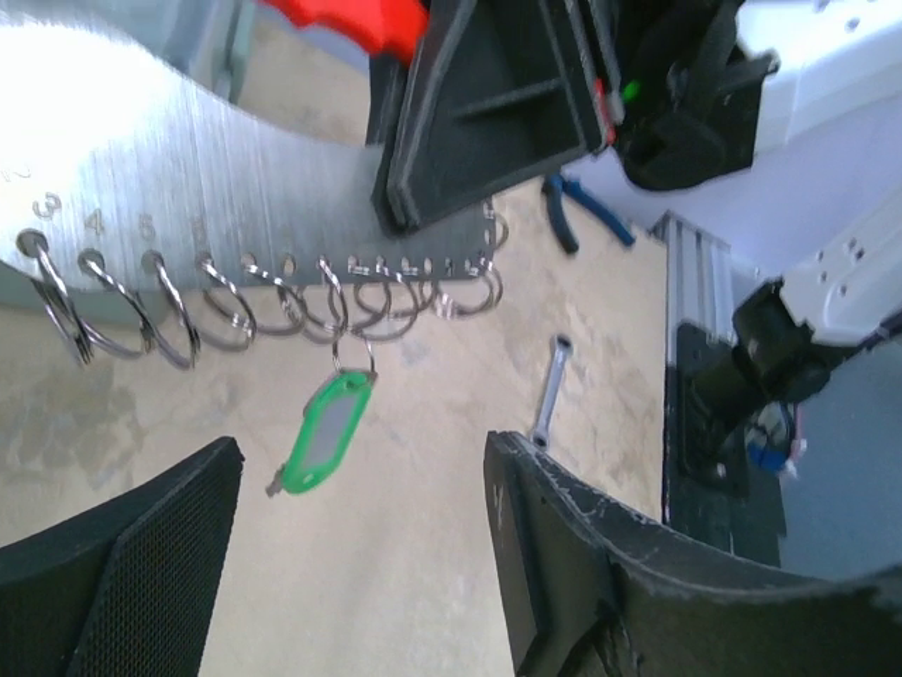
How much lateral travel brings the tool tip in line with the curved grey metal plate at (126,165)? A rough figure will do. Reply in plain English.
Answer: For the fingers to line up with the curved grey metal plate at (126,165), the hand should shift 40 millimeters to the left.
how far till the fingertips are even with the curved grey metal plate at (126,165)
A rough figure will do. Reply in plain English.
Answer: Measured along the approach axis, the fingertips are short of the curved grey metal plate at (126,165) by 11 millimeters.
